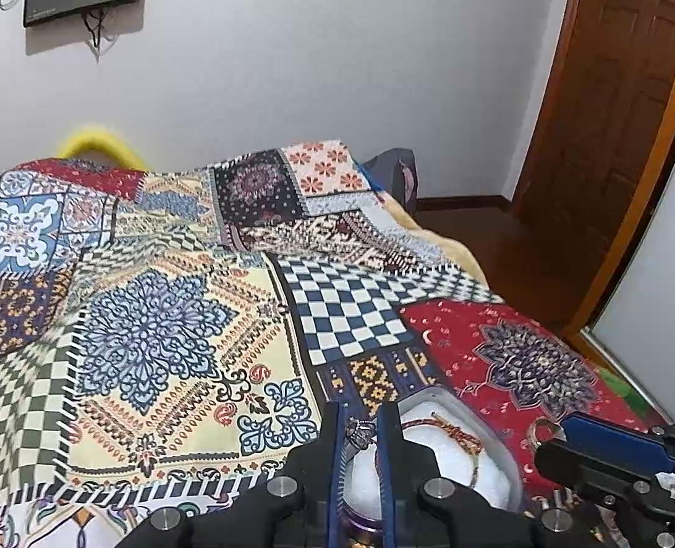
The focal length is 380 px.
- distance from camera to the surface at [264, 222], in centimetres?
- 59.6 centimetres
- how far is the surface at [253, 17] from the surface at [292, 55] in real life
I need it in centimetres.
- 21.0 centimetres
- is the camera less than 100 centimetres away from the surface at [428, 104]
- no
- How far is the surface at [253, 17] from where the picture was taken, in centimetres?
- 105.6 centimetres
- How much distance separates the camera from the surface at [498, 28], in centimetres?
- 141.2 centimetres
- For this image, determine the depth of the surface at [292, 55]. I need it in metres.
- 1.198 metres
